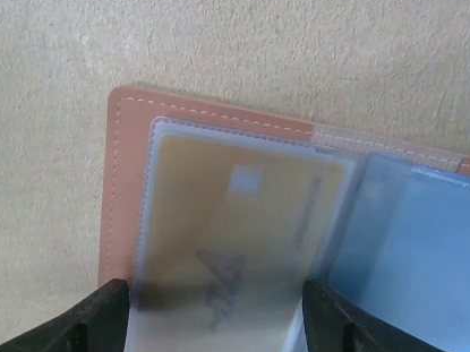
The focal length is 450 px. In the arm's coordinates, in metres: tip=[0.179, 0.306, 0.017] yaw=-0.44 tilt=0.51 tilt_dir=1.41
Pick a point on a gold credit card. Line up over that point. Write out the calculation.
Gold credit card: at (238, 216)
Spot straight below the gripper: (218, 281)
Error right in the image ≈ 0.006 m
Error up in the image ≈ 0.024 m
Image right, in the arm's axes = (cos(yaw), sin(yaw)) = (cos(-0.44), sin(-0.44)) = (0.905, -0.426)
Image up, in the arm's axes = (-sin(yaw), cos(yaw)) = (0.426, 0.905)
Move = error right × image right + error up × image up = 0.006 × (0.905, -0.426) + 0.024 × (0.426, 0.905) = (0.016, 0.019) m
Target = tip + move = (0.179, 0.306) + (0.016, 0.019) = (0.195, 0.325) m
Length of the move = √(0.016² + 0.019²) = 0.025 m
Lined up before the move (within 0.02 m)? 0.025 ≥ 0.02, so no
